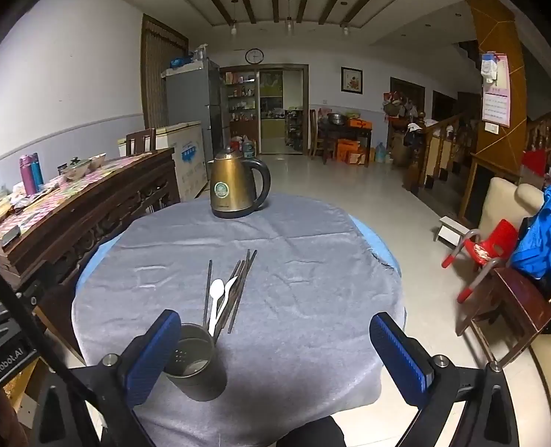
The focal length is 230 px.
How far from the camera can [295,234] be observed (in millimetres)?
644

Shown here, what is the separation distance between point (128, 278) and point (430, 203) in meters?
3.071

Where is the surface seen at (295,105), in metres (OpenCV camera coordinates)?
(0.454, -2.666, 4.616)

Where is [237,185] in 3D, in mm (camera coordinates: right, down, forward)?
(-121, -122, 712)

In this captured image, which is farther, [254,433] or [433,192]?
[433,192]

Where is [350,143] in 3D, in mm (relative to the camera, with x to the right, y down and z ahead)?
(1457, -1609, 4118)

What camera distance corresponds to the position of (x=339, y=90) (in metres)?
4.110

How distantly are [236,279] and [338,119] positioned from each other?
13.129 ft

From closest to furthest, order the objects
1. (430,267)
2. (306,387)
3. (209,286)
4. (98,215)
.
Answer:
1. (306,387)
2. (209,286)
3. (98,215)
4. (430,267)

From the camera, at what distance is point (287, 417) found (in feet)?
0.736

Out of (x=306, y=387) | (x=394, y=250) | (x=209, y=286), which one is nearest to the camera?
(x=306, y=387)

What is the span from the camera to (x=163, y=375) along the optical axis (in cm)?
26.8

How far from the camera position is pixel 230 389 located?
0.261 m

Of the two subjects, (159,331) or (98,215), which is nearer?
(159,331)

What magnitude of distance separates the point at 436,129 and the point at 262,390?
3.536m

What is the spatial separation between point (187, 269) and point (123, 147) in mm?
1800

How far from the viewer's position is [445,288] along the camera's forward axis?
1188 mm

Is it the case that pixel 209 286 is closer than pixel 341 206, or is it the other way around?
pixel 209 286

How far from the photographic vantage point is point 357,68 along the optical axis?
3.837 meters

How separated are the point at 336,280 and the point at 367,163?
14.041 ft

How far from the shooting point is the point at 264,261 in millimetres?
538

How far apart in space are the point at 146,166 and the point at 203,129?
90.00 inches

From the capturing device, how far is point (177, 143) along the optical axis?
192.8 cm
